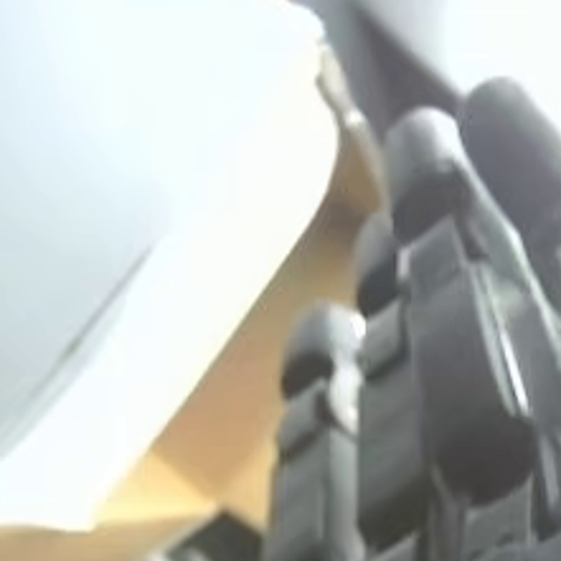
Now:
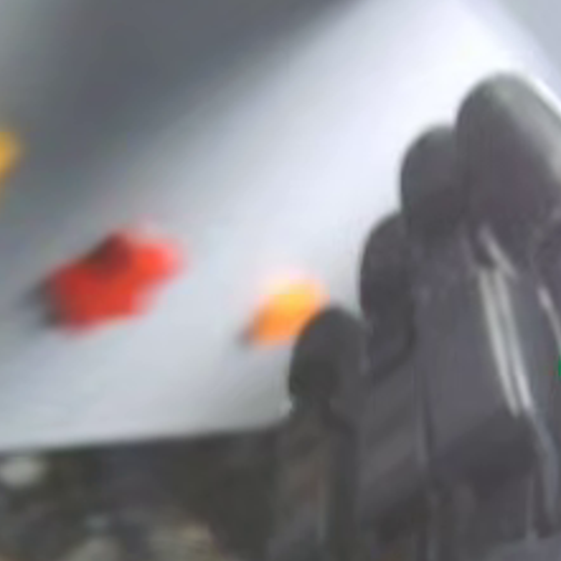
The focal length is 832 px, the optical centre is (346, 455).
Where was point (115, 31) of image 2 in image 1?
out of view
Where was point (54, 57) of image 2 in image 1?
out of view
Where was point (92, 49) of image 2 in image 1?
out of view
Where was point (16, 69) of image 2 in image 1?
out of view
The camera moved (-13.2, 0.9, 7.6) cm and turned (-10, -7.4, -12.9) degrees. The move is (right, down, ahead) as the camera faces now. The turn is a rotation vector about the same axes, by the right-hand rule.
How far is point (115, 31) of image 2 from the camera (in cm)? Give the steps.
Match in image 1: out of view, so can't triangulate
Depth ≈ 26.0 cm
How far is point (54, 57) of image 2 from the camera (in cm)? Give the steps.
Match in image 1: out of view, so can't triangulate
Depth ≈ 25.5 cm
